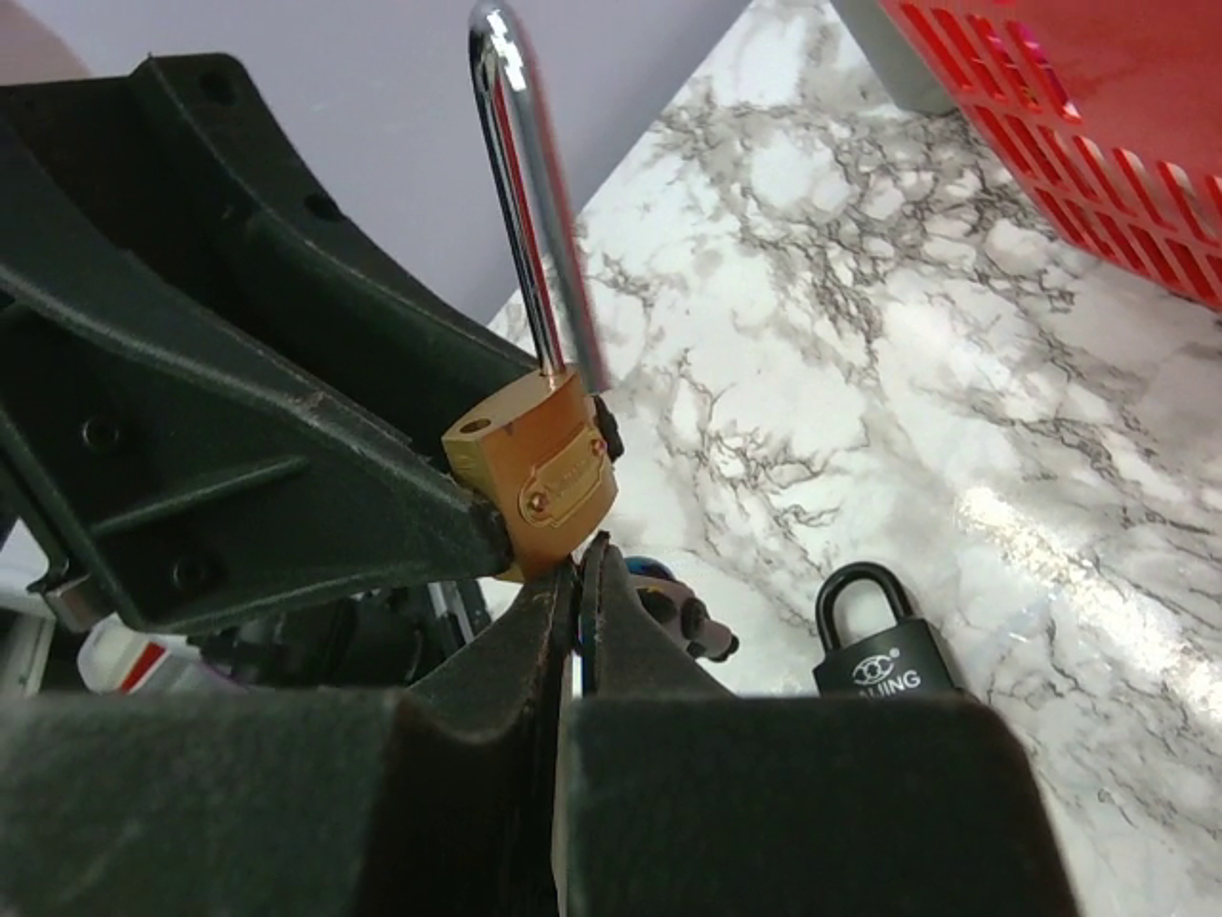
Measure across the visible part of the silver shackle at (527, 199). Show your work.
Actual size ≈ 1.0 cm
Edge pixels: (500, 206), (565, 191)
Apparent size = √((565 - 500)² + (206 - 191)²) = 67 px
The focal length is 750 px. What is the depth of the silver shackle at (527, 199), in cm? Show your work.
Distance = focal length × actual size / apparent size = 750 × 1.0 / 67 = 11.2 cm
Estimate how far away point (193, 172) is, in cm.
14.6
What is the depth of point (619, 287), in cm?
57.6
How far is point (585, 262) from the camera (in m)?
0.625
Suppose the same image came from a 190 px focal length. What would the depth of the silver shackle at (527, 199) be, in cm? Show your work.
Distance = focal length × actual size / apparent size = 190 × 1.0 / 67 = 2.8 cm
